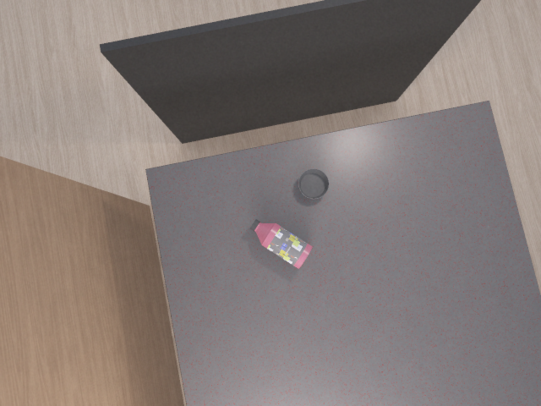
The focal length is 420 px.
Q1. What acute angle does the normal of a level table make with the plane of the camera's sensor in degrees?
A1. 84

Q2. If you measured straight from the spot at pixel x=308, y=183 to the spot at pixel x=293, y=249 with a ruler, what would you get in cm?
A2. 19.0

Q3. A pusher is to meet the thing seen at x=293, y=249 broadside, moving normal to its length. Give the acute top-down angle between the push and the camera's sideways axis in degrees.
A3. 53

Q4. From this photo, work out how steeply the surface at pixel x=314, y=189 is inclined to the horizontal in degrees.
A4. 0

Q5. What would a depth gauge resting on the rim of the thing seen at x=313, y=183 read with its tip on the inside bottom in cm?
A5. 2.4

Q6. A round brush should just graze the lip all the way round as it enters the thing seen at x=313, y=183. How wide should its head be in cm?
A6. 7.7

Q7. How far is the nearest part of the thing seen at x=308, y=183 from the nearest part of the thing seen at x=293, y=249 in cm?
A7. 9.9

